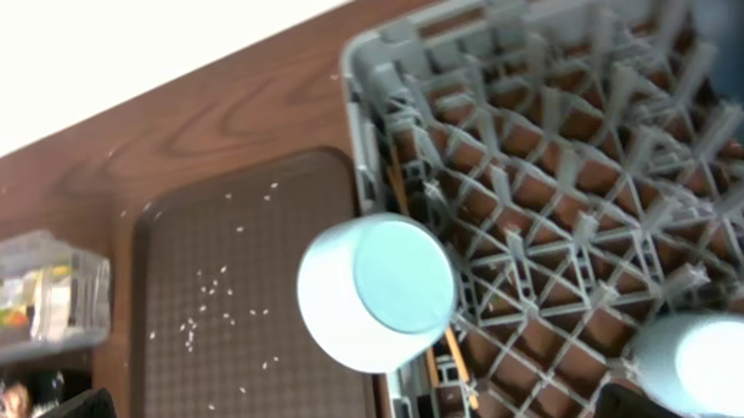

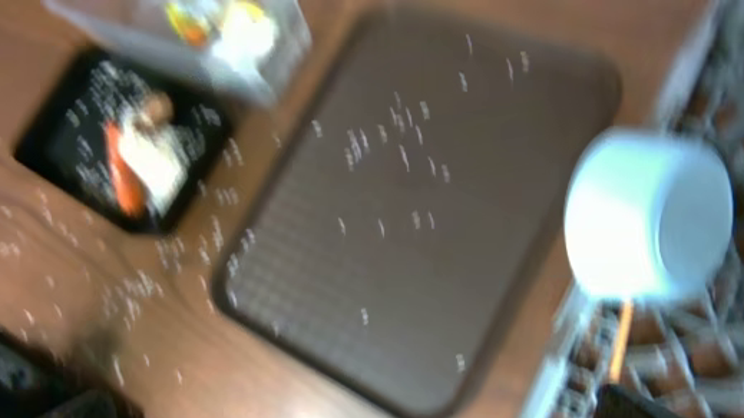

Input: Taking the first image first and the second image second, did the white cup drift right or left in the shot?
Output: right
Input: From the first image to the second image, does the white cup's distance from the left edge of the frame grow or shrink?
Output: grow
